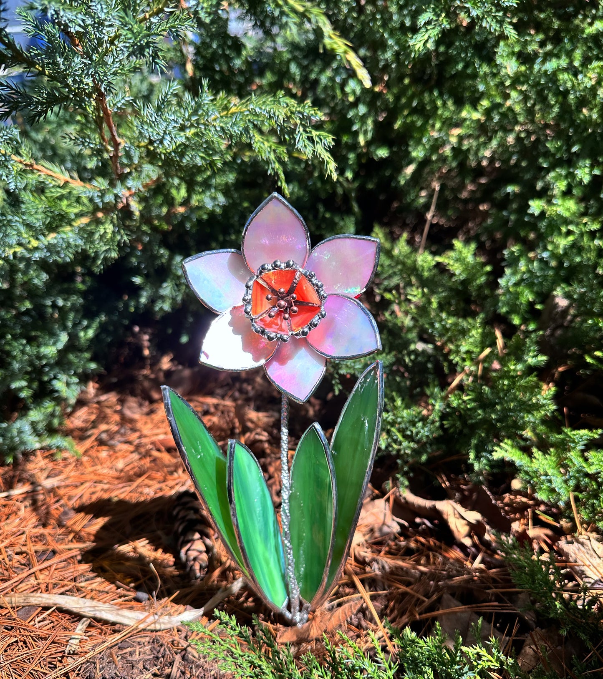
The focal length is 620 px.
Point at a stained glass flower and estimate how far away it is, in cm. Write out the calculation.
Location: (286, 299)
Opposite edges: (191, 287), (368, 312)
Size in pixels = √((368 − 191)² + (312 − 287)²) = 179 px
True size ≈ 9.6 cm
Distance = focal length × true size ÷ size in pixels = 620 × 9.6 ÷ 179 = 33.3 cm
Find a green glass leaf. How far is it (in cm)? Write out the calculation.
Location: (355, 458)
Opposite edges: (326, 593), (377, 360)
Size in pixels = √((377 − 326)² + (593 − 360)²) = 239 px
True size ≈ 12.9 cm
Distance = focal length × true size ÷ size in pixels = 620 × 12.9 ÷ 239 = 33.5 cm
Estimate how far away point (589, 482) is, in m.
0.352
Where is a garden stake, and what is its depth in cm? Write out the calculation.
Location: (294, 356)
Opposite edges: (280, 197), (291, 621)
Size in pixels = √((291 − 280)² + (621 − 197)²) = 424 px
True size ≈ 22.9 cm
Distance = focal length × true size ÷ size in pixels = 620 × 22.9 ÷ 424 = 33.5 cm
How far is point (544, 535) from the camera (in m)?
0.369
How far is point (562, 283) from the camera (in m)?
0.419
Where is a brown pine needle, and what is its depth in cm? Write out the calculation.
Location: (371, 608)
Opposite edges: (347, 567), (395, 654)
Size in pixels = √((395 − 347)² + (654 − 567)²) = 99 px
True size ≈ 5.9 cm
Distance = focal length × true size ÷ size in pixels = 620 × 5.9 ÷ 99 = 36.9 cm
